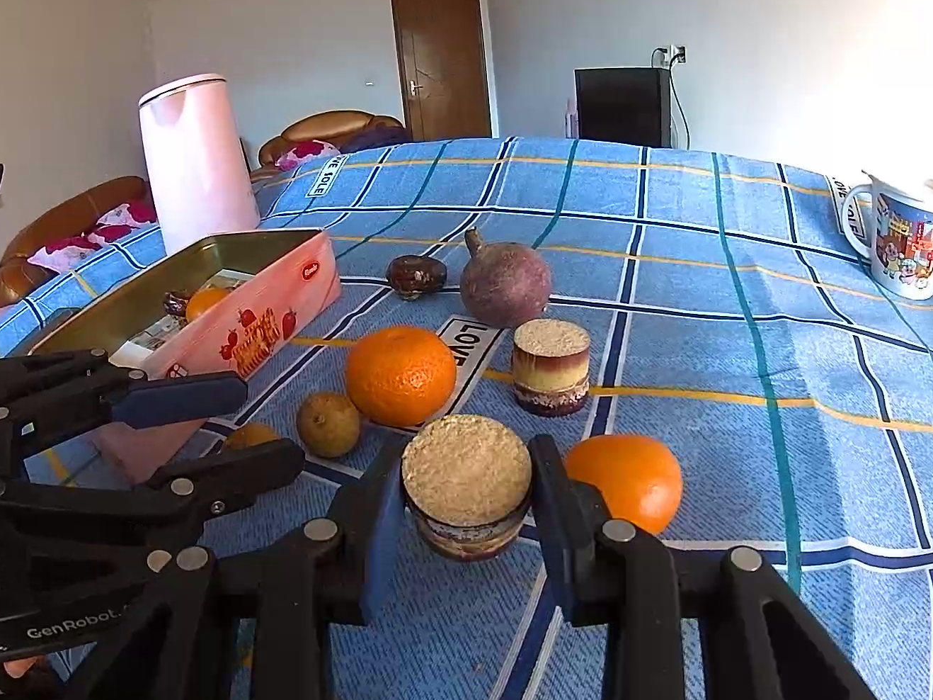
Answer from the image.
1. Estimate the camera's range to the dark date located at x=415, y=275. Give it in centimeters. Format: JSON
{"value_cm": 26.8}
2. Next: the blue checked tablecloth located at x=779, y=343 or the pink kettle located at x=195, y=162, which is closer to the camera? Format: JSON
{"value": "blue checked tablecloth"}
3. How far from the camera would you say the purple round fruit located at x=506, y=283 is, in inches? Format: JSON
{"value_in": 8.5}
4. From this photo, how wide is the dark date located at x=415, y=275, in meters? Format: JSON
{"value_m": 0.040}
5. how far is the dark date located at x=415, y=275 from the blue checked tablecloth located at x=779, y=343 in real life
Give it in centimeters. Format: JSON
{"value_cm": 21.8}
